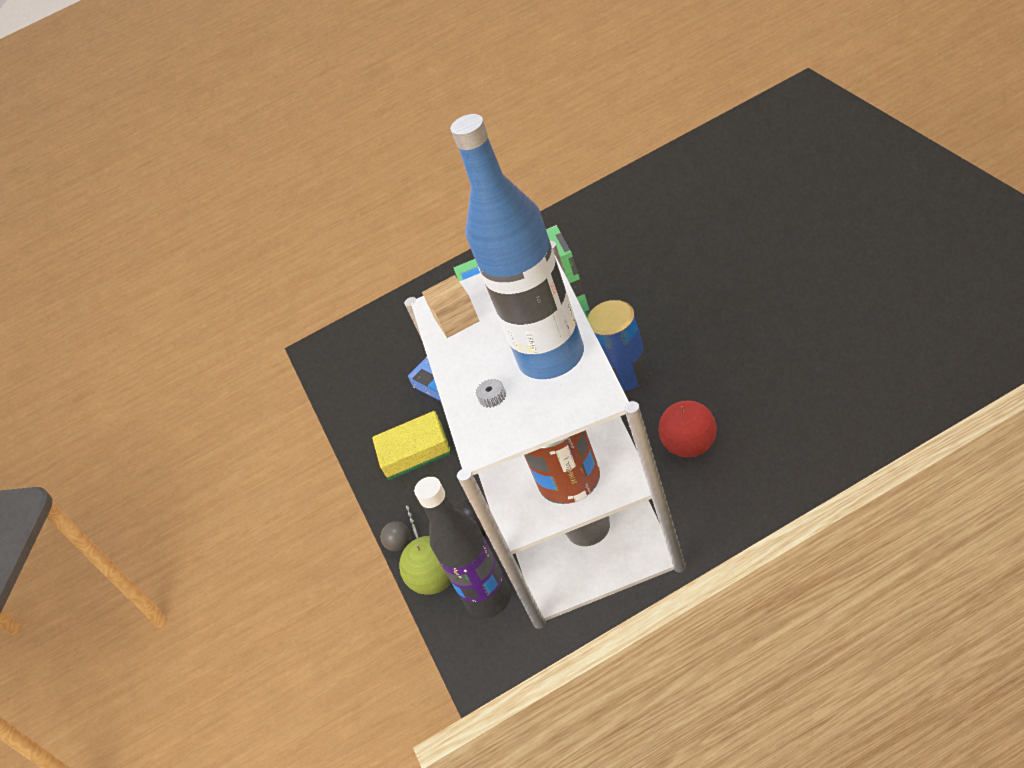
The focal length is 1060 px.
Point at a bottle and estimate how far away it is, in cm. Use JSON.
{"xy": [516, 261], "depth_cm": 101.5}
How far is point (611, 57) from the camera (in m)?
3.339
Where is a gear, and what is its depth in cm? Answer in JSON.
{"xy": [490, 393], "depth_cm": 112.1}
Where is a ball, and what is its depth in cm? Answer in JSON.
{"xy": [395, 536], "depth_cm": 139.0}
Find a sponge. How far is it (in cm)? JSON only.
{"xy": [411, 445], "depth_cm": 149.7}
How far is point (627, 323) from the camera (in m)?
1.415
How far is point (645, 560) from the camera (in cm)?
129.2
